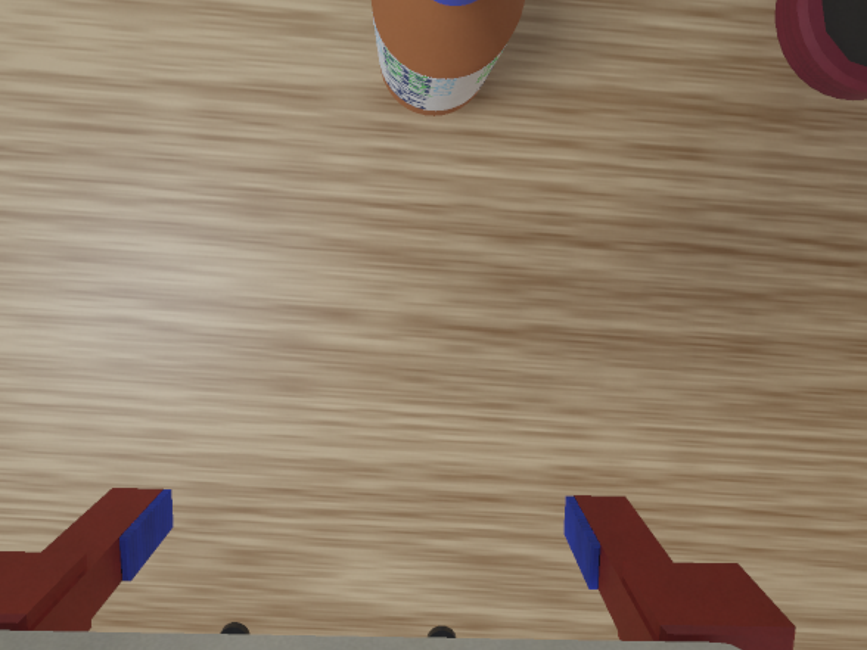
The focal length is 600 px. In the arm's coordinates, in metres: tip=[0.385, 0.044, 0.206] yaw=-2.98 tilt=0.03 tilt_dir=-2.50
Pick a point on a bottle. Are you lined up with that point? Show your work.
Bottle: at (443, 21)
Going straight down, the gripper lands at: (385, 364)
Gap right in the image ≈ 0.021 m
Gap up in the image ≈ 0.140 m
Image right, in the arm's axes = (cos(yaw), sin(yaw)) = (cos(-2.98), sin(-2.98)) = (-0.987, -0.161)
Image up, in the arm's axes = (-sin(yaw), cos(yaw)) = (0.161, -0.987)
Move = gap right * image right + gap up * image up = 0.021 * (-0.987, -0.161) + 0.140 * (0.161, -0.987) = (0.002, -0.142) m
Target = tip + move = (0.385, 0.044) + (0.002, -0.142) = (0.387, -0.098) m
Length of the move = sqrt(0.002^2 + (-0.142)^2) = 0.142 m
Lined up (within 0.02 m)? 0.142 >= 0.02, so no
